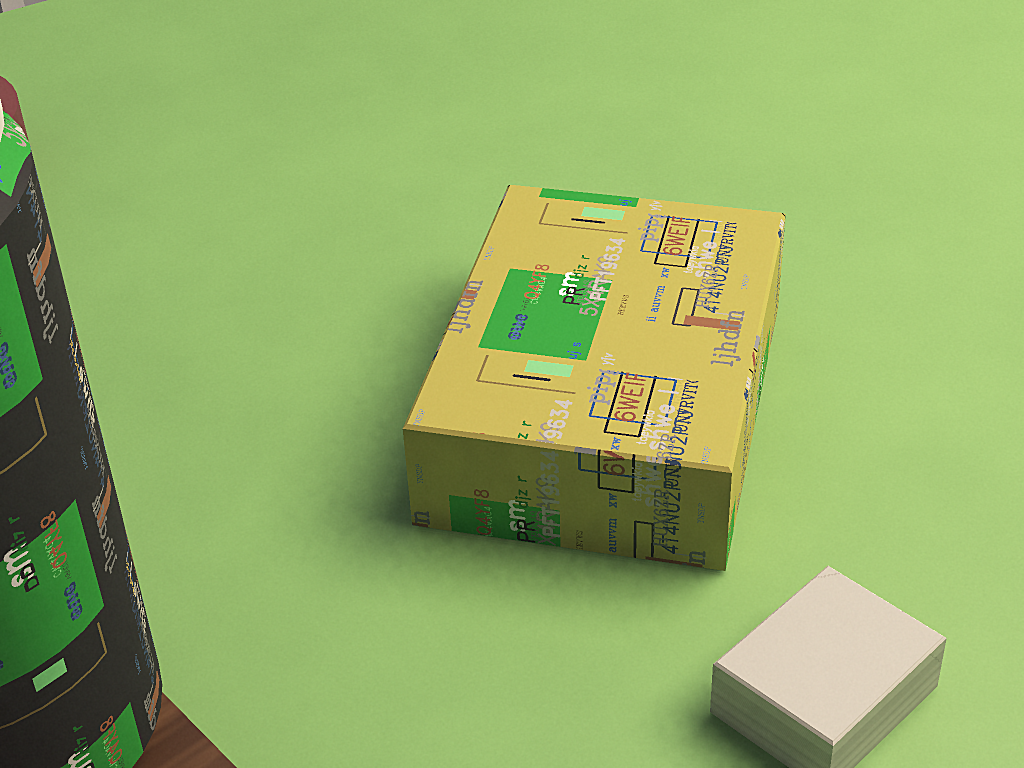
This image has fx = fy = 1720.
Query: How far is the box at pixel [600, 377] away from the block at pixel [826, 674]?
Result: Approx. 3.2 inches.
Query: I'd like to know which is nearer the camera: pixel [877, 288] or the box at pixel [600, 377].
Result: The box at pixel [600, 377].
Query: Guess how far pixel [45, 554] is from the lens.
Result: Approx. 10.8 inches.
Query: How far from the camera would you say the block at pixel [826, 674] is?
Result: Approx. 12.5 inches.
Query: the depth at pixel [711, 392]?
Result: Approx. 14.1 inches.
